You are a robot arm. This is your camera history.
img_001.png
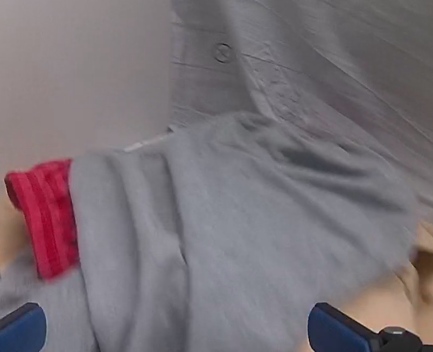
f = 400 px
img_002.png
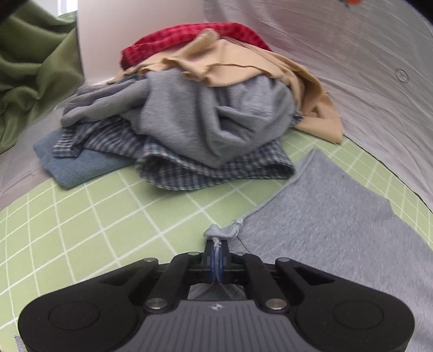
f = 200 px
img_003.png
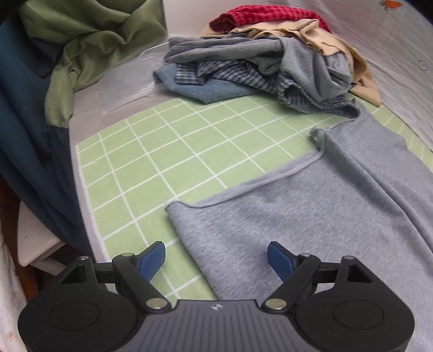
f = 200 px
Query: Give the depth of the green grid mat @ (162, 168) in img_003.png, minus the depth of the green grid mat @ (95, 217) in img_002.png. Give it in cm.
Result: 3.5
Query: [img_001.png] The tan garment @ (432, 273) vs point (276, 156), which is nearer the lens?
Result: point (276, 156)
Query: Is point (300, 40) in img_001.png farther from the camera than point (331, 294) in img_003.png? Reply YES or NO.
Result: YES
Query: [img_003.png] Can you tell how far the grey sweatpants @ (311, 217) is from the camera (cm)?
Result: 18.3
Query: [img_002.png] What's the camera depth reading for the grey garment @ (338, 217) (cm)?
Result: 19.3
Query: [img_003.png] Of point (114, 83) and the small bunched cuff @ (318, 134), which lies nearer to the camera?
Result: small bunched cuff @ (318, 134)
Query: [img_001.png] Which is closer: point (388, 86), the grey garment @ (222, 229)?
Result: grey garment @ (222, 229)
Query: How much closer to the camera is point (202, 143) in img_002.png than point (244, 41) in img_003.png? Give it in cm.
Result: 10.9
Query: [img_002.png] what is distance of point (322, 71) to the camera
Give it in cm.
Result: 35.8
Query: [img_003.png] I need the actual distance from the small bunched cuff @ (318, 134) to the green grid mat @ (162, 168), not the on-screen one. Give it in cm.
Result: 20.2
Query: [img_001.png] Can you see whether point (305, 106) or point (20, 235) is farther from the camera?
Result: point (305, 106)
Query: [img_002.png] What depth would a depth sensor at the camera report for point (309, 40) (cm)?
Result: 33.2
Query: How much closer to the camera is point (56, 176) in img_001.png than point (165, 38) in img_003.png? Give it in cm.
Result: 12.1
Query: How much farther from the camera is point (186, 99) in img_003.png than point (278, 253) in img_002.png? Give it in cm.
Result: 13.9
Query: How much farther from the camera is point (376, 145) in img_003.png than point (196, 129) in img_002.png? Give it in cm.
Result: 7.6
